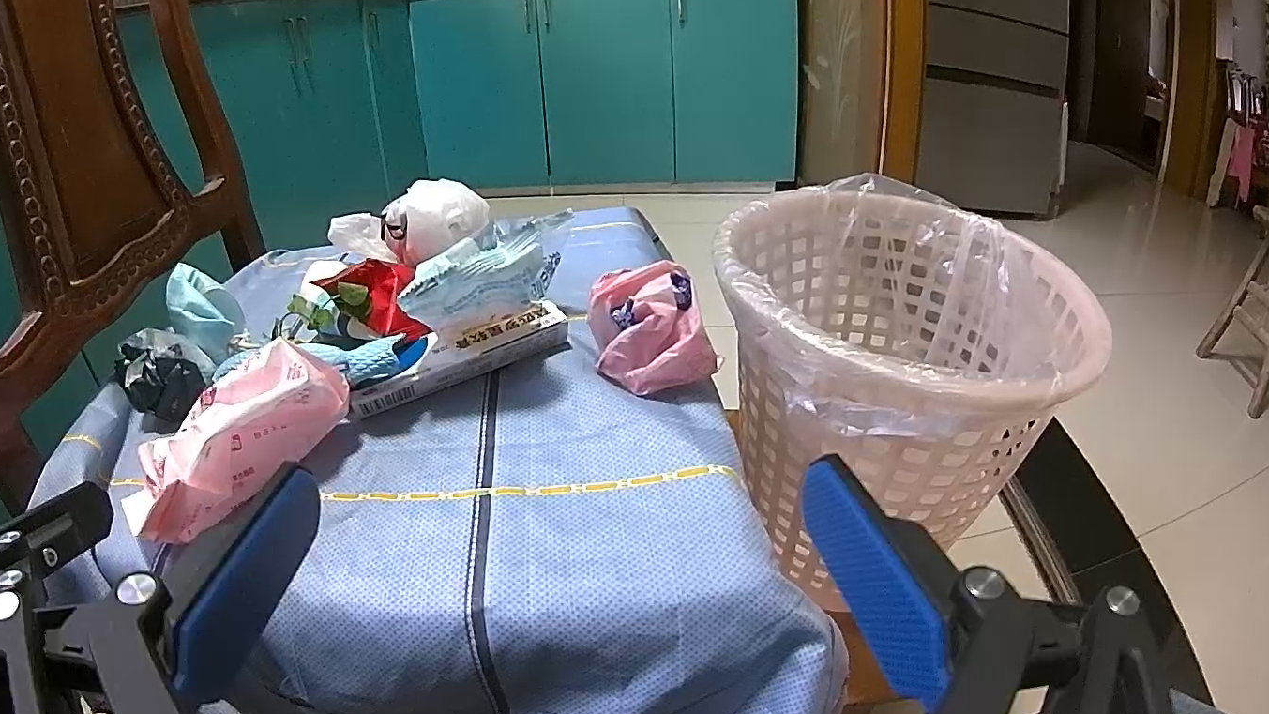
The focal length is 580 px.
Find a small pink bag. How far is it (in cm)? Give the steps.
Pixel: (652, 329)
Edges: (633, 268), (664, 390)
Size in the image = √((664 - 633)² + (390 - 268)²) = 126 px
True size ≈ 6.7 cm
Depth = focal length · true size / size in the image = 580 · 6.7 / 126 = 30.8 cm
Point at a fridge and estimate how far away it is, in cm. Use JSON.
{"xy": [994, 1], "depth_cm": 129.2}
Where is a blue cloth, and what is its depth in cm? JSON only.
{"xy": [572, 564], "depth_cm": 21.6}
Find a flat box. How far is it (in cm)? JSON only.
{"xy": [469, 353], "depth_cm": 32.5}
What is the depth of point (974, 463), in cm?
24.8
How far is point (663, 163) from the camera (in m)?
1.885
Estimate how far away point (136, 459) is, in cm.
28.1
